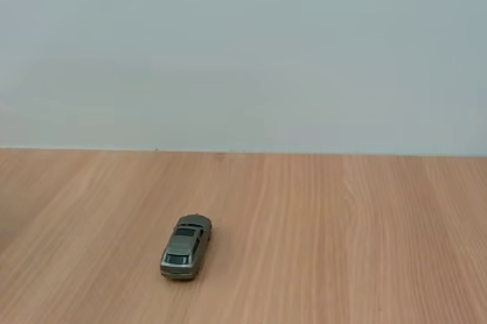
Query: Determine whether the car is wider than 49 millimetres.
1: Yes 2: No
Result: 2
